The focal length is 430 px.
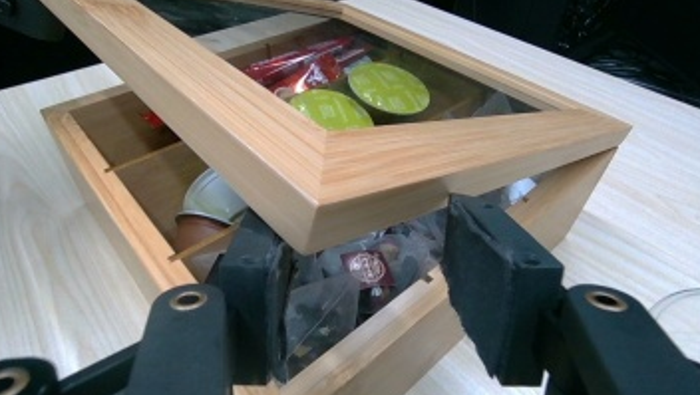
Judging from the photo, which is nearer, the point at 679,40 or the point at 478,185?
the point at 478,185

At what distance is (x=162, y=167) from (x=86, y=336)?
0.096 m

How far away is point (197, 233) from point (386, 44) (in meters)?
0.196

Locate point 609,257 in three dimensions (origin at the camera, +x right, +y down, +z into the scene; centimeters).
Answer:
(16.5, 3.8, 28.0)

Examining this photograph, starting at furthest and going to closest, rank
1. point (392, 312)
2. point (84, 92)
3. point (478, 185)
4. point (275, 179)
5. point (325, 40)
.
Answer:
point (84, 92)
point (325, 40)
point (392, 312)
point (478, 185)
point (275, 179)

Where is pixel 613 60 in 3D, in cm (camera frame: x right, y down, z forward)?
(118.0, -61.6, 197.8)

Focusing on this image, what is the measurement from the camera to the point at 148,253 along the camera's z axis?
166 mm

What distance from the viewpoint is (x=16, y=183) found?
0.975 feet

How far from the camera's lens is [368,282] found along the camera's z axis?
0.179 metres

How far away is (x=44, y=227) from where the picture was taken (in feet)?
0.883

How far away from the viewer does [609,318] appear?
2.45 inches

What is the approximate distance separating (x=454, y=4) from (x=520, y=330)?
6.279ft

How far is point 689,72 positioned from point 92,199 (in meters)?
1.996

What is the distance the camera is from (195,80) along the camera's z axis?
0.104m

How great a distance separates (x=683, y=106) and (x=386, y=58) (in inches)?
12.94

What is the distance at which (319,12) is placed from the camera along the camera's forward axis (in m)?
0.345

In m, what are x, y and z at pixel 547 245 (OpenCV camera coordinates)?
(0.116, 0.028, 0.257)

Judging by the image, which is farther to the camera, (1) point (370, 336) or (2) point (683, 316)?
(2) point (683, 316)

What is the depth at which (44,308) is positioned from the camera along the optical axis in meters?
0.226

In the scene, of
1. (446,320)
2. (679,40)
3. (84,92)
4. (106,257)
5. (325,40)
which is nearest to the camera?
(446,320)

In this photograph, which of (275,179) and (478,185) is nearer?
(275,179)

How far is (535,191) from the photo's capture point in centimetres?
20.6
